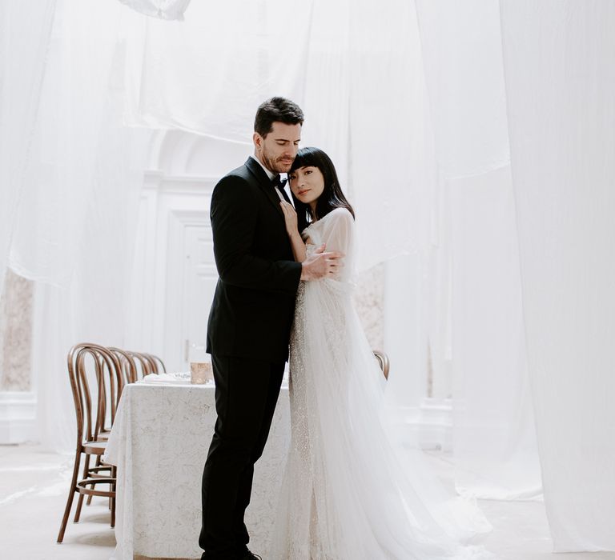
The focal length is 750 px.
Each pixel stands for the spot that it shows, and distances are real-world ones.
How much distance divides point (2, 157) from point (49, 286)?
4.24m

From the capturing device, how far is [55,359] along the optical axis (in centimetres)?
647

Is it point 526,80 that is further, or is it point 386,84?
point 386,84

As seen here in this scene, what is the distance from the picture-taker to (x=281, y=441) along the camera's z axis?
294cm

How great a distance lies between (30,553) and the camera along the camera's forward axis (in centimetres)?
311

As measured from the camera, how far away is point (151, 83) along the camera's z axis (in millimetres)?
4078

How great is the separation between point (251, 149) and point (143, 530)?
5.02 meters

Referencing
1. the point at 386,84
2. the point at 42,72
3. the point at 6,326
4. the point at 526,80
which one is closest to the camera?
the point at 42,72

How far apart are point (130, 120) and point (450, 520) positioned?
2.66 meters

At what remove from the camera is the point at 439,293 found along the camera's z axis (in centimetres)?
558

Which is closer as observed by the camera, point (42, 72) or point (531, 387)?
point (42, 72)

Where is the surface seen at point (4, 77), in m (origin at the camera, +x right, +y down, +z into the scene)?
(-1.02, -0.68, 2.53)

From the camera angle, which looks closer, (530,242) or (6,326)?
(530,242)

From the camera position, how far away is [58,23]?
4.32 m

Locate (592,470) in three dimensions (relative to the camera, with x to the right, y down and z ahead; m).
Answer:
(1.17, 0.78, 3.07)

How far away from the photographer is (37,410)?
669cm

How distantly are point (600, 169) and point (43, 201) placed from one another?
324 centimetres

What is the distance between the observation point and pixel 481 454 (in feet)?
15.6

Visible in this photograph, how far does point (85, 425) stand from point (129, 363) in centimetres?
263

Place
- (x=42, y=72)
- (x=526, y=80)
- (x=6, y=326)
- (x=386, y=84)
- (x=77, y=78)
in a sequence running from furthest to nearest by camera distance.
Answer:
(x=6, y=326), (x=77, y=78), (x=386, y=84), (x=526, y=80), (x=42, y=72)

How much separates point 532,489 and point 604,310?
1868 millimetres

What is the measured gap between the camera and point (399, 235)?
3.76 meters

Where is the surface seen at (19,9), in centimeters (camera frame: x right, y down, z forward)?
(-98, -93, 257)
